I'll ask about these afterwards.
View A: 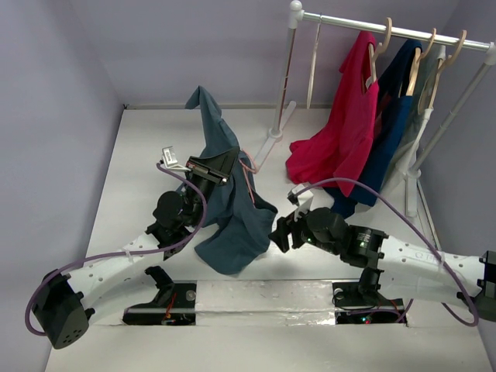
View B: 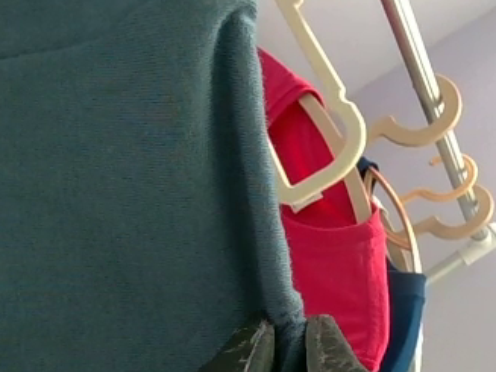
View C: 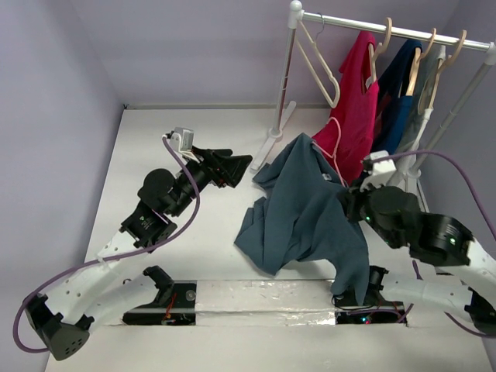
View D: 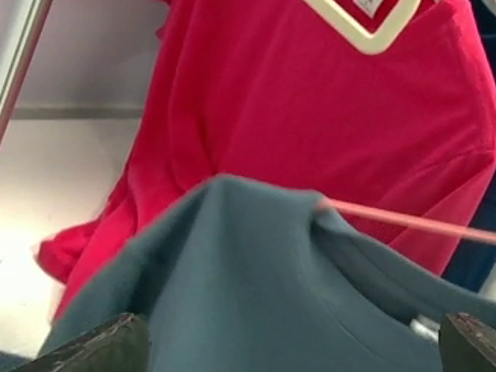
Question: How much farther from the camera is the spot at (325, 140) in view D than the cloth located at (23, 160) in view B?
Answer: 14.8 inches

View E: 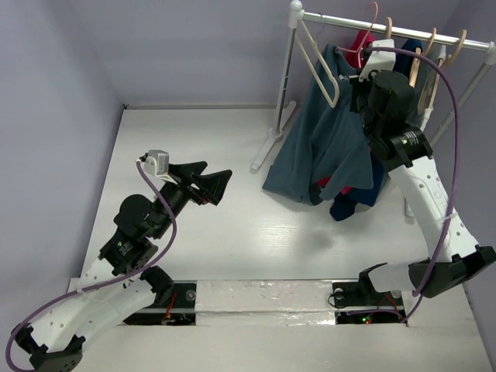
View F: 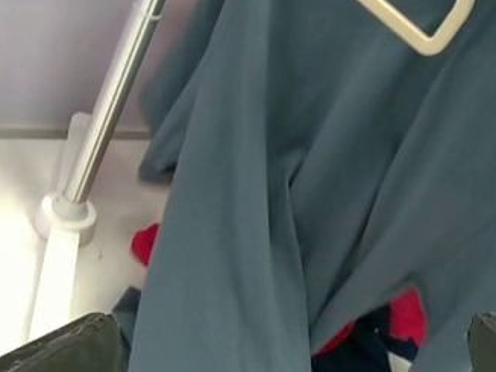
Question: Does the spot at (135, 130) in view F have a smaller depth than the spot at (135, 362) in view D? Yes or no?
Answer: no

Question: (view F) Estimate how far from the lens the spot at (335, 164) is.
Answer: 20.9 inches

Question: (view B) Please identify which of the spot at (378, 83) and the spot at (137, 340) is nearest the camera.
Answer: the spot at (137, 340)

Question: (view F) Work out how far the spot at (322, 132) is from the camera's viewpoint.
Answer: 21.2 inches

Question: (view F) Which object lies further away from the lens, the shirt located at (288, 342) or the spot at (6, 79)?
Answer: the spot at (6, 79)

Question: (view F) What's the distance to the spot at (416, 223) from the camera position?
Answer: 19.2 inches

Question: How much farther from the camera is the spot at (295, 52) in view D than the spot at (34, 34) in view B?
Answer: 15.8 inches

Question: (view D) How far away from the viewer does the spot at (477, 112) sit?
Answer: 16.8 inches

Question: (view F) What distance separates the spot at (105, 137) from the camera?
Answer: 22.9 inches

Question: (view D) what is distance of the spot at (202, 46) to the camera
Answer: 26.0 inches

